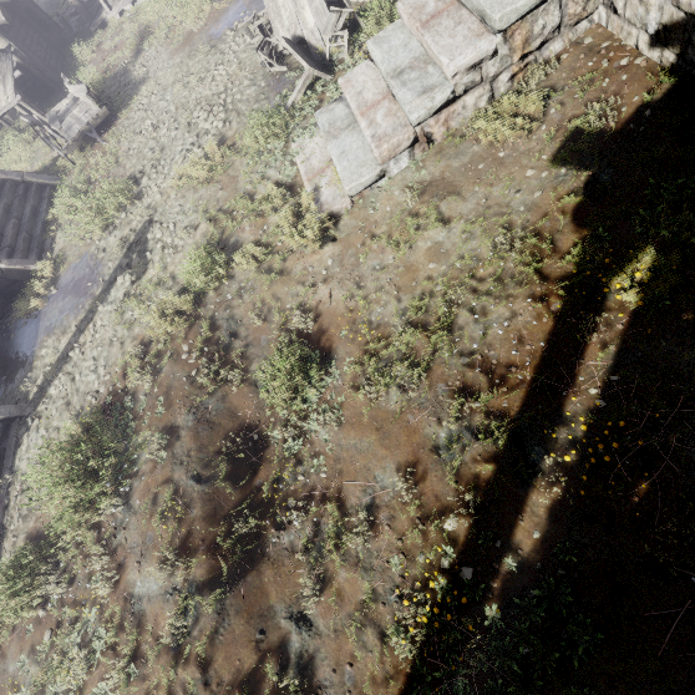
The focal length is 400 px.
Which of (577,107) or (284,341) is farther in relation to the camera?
(284,341)

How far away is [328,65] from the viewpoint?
28.4ft

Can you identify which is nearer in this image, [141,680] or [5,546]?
[141,680]

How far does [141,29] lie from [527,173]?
17.5 m

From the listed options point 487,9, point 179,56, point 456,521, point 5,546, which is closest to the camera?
point 456,521

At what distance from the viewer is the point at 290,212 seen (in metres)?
7.51

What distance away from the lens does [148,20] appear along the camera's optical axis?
15078 millimetres

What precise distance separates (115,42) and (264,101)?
11.7 m

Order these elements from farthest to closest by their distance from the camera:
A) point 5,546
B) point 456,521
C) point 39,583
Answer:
point 5,546, point 39,583, point 456,521

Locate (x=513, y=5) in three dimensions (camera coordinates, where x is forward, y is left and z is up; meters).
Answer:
(4.98, -2.20, 4.51)

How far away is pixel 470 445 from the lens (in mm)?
4933

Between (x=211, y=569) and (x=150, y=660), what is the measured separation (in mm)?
1195

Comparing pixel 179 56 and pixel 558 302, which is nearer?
pixel 558 302

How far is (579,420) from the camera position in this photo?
436 centimetres

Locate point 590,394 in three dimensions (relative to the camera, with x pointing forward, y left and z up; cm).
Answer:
(437, -273, -51)

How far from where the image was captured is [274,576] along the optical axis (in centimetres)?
560

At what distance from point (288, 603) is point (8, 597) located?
5075mm

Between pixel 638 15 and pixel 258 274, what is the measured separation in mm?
6661

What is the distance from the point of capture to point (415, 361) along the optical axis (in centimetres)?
575

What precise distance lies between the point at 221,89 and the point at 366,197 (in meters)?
6.68

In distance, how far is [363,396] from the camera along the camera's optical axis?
5.93m

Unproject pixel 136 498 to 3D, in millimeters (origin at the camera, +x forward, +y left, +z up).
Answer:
(6714, 3407, -2436)

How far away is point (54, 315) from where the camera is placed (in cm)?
1006
